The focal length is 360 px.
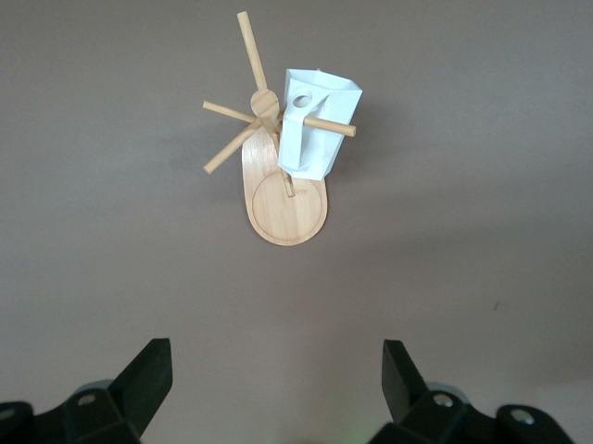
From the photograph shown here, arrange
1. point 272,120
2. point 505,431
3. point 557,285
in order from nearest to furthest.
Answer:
point 505,431 → point 272,120 → point 557,285

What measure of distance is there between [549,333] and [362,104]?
1.792 feet

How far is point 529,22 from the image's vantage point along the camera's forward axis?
1.911ft

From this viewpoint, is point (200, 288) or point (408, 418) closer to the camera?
point (408, 418)

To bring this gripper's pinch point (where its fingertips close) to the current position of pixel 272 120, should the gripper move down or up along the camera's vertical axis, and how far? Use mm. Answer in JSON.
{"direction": "up", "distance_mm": 167}

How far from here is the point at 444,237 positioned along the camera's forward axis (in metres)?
0.633

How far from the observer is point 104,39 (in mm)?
577

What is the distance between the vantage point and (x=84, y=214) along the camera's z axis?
0.619m

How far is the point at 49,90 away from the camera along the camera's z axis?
0.588 m

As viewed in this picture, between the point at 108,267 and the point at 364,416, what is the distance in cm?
55.0

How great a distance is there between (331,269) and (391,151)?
0.755 feet

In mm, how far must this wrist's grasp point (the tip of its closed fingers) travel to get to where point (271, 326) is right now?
507

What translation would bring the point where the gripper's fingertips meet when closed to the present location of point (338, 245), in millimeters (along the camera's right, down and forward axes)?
(79, -28, 469)

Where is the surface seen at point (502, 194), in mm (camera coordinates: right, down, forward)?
(355, -55, 623)

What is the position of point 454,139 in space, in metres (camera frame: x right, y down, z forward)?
(0.264, -0.148, 0.608)

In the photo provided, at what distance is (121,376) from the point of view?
11.8 centimetres

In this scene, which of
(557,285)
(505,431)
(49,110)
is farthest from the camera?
(557,285)

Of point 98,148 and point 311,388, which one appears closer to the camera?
point 98,148

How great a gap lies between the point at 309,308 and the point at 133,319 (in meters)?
0.321

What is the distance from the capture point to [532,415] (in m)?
0.095

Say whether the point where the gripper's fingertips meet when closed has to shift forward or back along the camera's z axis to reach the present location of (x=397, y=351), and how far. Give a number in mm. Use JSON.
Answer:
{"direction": "back", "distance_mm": 27}

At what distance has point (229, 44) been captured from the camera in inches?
22.90

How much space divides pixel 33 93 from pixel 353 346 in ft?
2.298

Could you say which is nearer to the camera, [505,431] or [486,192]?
[505,431]

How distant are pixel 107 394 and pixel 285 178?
1.615ft

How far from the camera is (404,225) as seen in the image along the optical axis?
62.9cm

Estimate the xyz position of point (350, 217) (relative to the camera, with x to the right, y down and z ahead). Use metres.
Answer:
(0.089, -0.014, 0.626)
